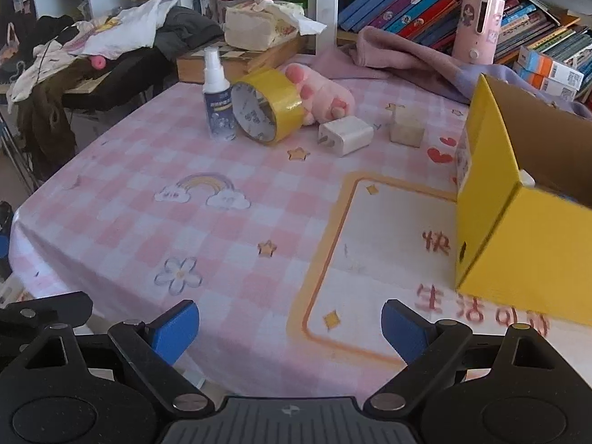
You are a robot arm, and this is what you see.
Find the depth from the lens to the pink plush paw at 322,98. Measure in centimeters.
It's about 38 centimeters away.
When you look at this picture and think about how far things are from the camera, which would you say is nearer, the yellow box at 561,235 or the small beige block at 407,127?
The yellow box, it seems.
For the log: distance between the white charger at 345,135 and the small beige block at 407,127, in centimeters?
9 centimeters
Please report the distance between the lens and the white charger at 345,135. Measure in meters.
The depth is 0.36 meters.
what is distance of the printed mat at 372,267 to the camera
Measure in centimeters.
Close to 27 centimeters.
